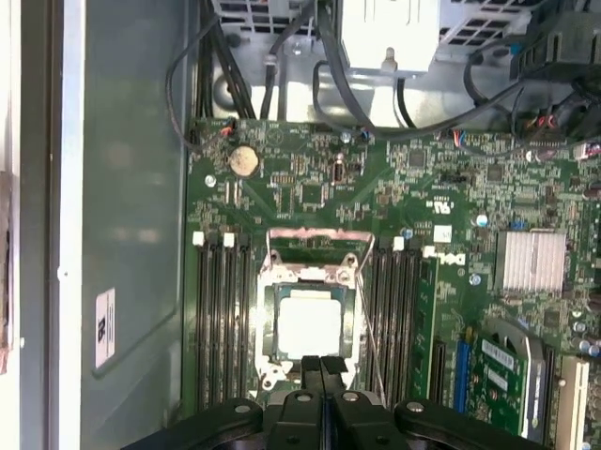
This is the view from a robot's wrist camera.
Query: What distance separates the surface at (x=543, y=378) from the camera?
A) 20.8 centimeters
B) 11.2 centimeters
C) 38.7 centimeters
Result: A
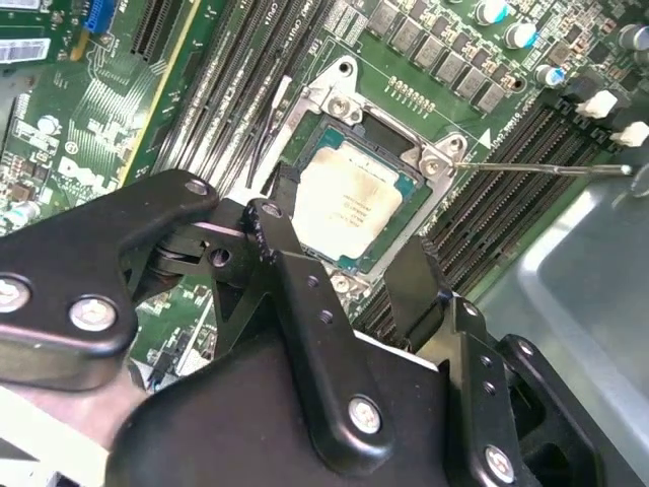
Query: What distance separates the surface at (x=447, y=66) from the camera?
A) 4.9 centimeters
B) 15.1 centimeters
C) 8.6 centimeters
Result: B
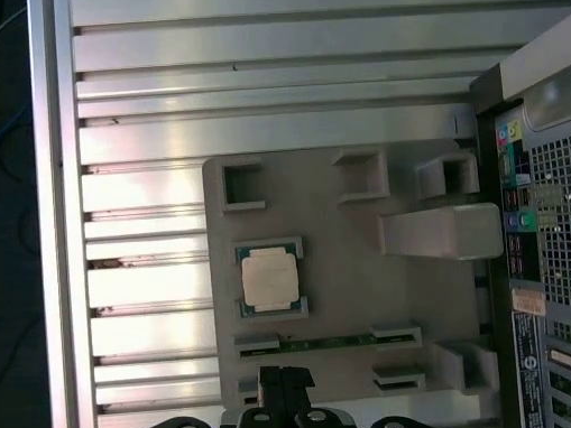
Query: What distance separates the surface at (x=160, y=163) from the camera?
A) 64.4 centimeters
B) 36.6 centimeters
Result: B
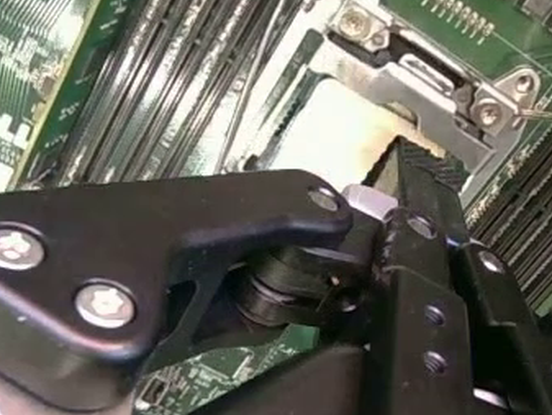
Query: What distance separates the surface at (x=361, y=302) from the camera?
A) 35.9 centimeters
B) 24.4 centimeters
C) 16.6 centimeters
D) 11.3 centimeters
Result: D
